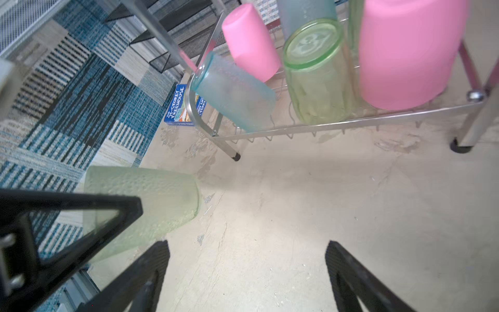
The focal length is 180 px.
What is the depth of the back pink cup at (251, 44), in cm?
30.1
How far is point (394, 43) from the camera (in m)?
0.143
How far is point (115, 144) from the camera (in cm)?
60.0
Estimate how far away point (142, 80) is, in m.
0.670
